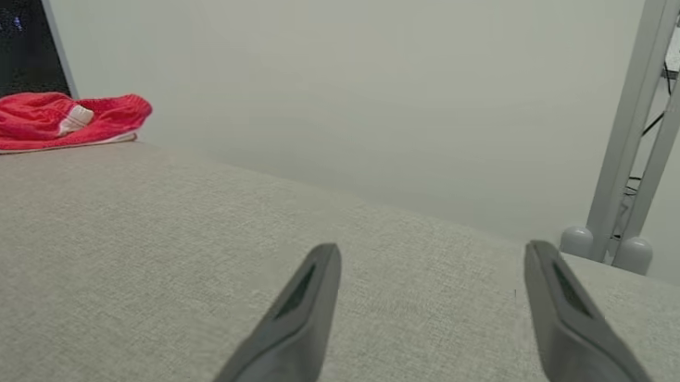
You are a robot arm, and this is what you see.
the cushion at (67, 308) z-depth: 0.253 metres
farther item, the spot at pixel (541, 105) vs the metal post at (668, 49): the spot at pixel (541, 105)
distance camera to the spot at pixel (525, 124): 0.534 metres
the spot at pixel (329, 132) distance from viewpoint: 0.706 metres
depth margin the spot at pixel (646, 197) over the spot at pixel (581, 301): 0.414 metres
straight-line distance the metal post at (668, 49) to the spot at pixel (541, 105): 0.143 metres
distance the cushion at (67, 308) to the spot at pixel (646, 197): 0.560 metres
